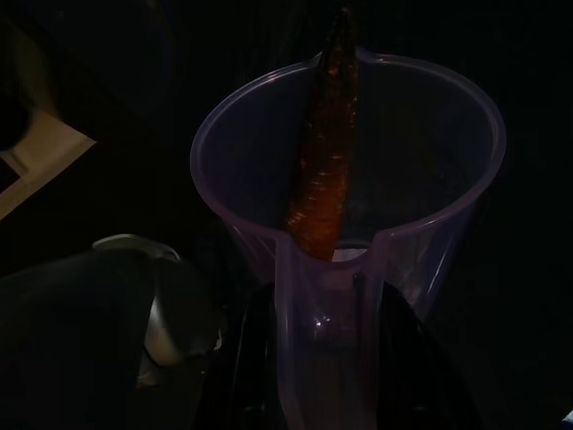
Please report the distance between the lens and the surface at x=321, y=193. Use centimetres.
Around 12.4 centimetres.
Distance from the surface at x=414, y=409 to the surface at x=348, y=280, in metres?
Around 0.031 metres.
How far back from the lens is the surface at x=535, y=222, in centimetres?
Around 56.5 centimetres.
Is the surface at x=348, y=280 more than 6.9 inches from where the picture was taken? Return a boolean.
False
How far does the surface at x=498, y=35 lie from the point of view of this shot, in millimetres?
Around 583 millimetres.
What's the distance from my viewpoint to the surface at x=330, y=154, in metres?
Around 0.118 metres.
